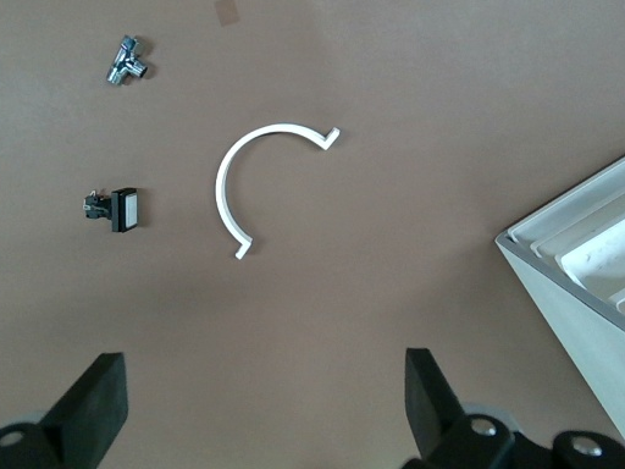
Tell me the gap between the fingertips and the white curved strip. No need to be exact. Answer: 427 millimetres
